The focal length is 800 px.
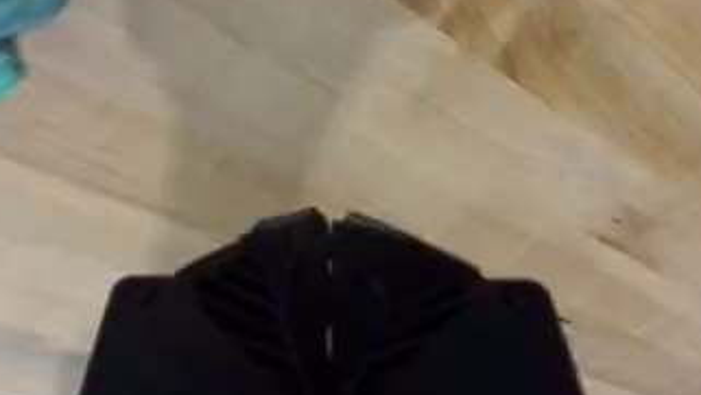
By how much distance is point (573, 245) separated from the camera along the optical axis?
438 millimetres

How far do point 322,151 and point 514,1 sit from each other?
0.325 ft

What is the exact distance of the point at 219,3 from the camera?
275 millimetres

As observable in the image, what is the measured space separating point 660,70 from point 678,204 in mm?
105

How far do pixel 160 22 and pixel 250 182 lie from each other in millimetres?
89

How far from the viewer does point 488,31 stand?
316 millimetres

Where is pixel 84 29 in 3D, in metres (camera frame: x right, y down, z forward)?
(-0.091, -0.058, 0.269)

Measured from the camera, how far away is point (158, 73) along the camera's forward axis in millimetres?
290

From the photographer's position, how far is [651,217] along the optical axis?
438 mm

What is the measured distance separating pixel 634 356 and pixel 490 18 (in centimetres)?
32.7

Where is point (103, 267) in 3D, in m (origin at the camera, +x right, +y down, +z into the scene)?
(-0.111, 0.031, 0.355)

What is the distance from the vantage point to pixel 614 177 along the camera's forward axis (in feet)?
1.326

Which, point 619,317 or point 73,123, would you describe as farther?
point 619,317

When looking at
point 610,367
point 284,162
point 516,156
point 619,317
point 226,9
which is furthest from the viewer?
point 610,367

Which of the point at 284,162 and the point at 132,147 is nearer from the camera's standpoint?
the point at 132,147

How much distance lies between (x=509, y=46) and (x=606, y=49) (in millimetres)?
46

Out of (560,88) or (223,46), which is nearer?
(223,46)

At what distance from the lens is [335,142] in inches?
13.29

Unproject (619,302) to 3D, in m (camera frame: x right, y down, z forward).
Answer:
(0.163, 0.064, 0.494)

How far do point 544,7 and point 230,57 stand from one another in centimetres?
12.5

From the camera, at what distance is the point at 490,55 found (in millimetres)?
326

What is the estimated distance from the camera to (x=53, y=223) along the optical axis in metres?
0.328

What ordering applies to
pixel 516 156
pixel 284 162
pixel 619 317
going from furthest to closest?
pixel 619 317
pixel 516 156
pixel 284 162
